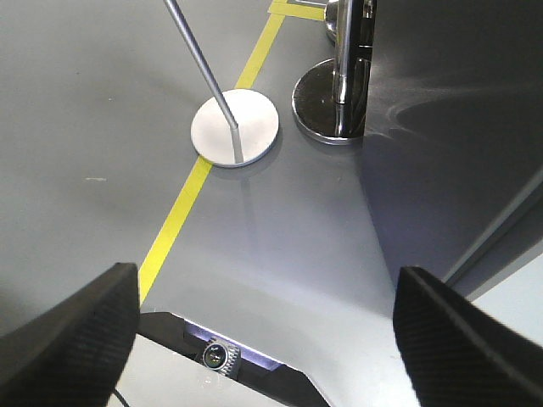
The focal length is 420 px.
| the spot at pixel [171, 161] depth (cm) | 129.2 |
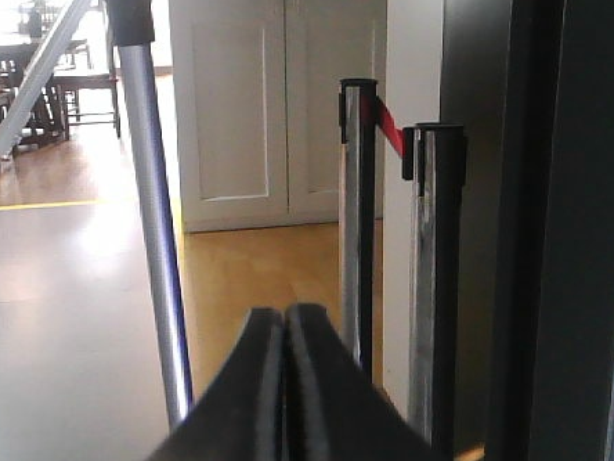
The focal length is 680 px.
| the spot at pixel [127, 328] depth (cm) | 203.6 |
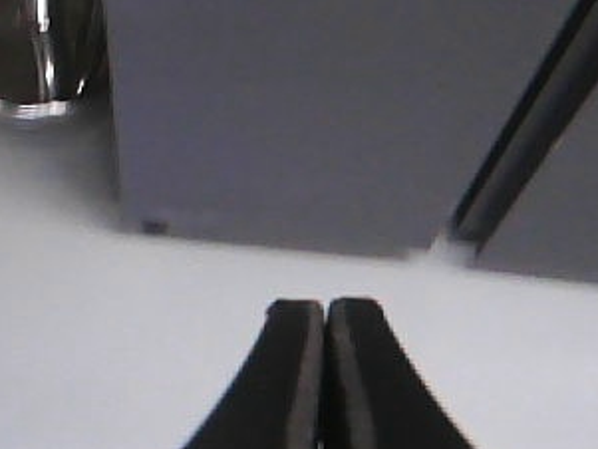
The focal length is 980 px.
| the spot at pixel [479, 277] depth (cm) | 121.5 |
